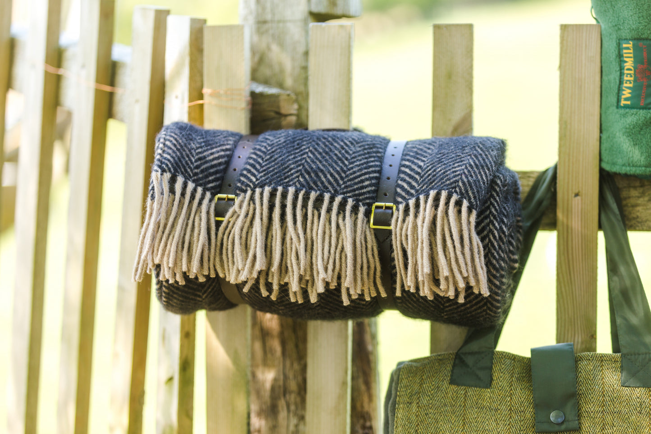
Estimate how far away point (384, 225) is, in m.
1.877
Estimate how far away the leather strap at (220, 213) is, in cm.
192.2
